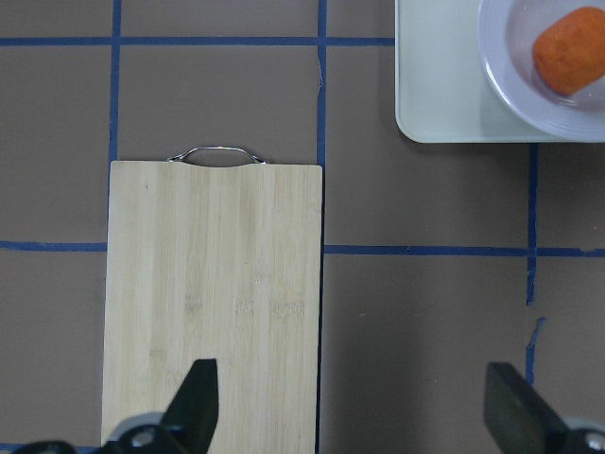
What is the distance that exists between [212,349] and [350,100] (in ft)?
1.054

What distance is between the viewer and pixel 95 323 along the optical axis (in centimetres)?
50.4

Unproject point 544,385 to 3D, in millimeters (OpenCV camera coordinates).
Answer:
(266, 174, 487)

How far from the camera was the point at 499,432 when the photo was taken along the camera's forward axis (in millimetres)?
135

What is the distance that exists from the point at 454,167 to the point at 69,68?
0.456 metres

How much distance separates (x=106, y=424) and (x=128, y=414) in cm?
2.7

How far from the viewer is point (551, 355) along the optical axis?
0.486 metres

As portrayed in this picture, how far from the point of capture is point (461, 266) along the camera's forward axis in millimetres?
492

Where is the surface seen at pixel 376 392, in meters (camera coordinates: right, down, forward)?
(0.081, 0.184, 0.495)

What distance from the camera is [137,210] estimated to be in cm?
49.3

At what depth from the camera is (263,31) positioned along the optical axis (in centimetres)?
50.1

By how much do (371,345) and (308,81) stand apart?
30.8 centimetres

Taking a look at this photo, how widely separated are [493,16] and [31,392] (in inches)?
26.47

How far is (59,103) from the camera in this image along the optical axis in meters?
0.506

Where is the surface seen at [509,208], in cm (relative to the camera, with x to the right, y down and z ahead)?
(22.9, -2.3, 49.1)

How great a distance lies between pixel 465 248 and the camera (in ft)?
1.614

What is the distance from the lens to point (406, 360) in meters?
0.494

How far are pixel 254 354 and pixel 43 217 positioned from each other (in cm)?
29.1
